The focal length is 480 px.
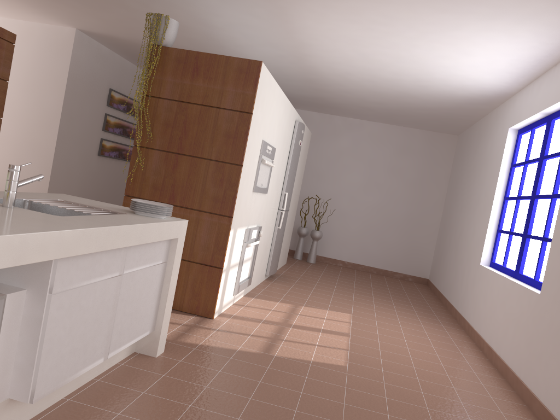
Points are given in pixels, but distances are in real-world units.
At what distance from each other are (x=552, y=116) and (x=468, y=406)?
2535 millimetres

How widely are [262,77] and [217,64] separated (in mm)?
359

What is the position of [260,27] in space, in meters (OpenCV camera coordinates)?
(-0.18, -1.67, 4.42)

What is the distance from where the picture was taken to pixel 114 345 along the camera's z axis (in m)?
2.30

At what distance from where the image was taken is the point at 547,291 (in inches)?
127

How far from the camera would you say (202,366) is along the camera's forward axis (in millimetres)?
2777

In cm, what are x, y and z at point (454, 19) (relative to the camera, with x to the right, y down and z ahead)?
(124, -135, 344)

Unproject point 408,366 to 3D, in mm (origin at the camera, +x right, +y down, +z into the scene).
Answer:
(925, 1130, 3497)

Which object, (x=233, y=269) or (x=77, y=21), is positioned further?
(x=77, y=21)

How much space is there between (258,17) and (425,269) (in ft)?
17.5

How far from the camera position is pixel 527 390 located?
3.21 meters

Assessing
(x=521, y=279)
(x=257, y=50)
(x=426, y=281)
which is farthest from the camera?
(x=426, y=281)

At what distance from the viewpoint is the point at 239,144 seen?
12.1 feet

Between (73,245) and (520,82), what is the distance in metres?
4.35

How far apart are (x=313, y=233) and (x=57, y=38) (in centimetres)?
454

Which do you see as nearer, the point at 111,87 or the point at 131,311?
the point at 131,311

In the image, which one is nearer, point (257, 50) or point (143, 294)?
point (143, 294)

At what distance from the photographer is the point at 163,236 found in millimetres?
2520

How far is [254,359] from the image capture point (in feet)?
9.98

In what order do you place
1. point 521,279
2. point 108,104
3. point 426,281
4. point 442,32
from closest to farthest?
point 442,32, point 521,279, point 108,104, point 426,281

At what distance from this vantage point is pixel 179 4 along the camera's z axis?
4.24 meters

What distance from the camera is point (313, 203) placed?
8.32 m

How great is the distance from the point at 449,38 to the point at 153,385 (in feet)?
10.7
